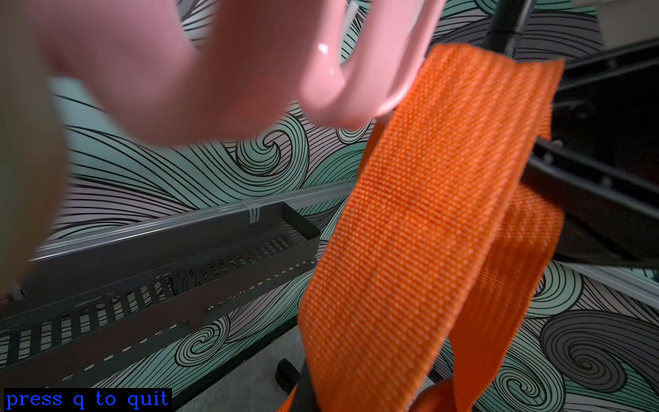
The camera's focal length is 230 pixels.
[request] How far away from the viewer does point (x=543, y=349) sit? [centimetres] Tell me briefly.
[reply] 48 cm from the camera.
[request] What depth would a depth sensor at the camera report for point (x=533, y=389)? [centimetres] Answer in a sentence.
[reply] It's 51 cm away.
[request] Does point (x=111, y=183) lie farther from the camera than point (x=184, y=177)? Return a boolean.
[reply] False
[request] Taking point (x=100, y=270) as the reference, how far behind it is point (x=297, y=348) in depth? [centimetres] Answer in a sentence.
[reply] It's 33 cm farther away.
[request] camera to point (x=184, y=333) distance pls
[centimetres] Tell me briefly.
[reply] 26 cm or so.
